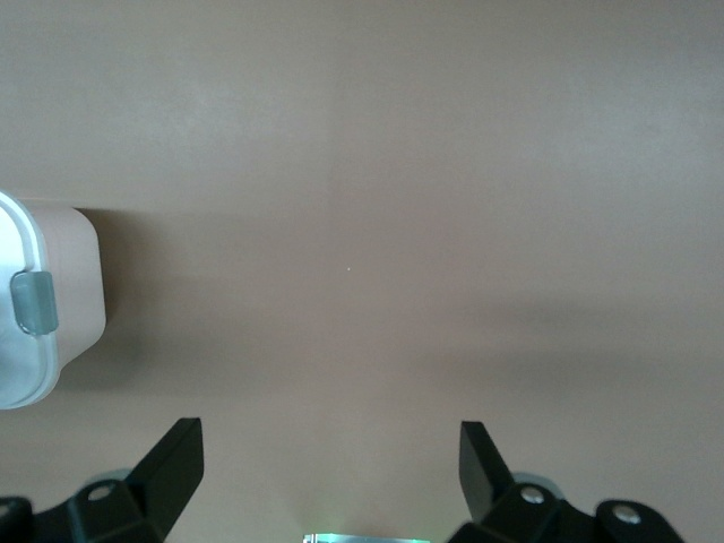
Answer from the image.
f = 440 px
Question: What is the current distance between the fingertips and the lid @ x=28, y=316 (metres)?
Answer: Approximately 0.422 m

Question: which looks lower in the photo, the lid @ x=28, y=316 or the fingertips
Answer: The fingertips

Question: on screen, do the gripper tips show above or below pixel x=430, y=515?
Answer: Above

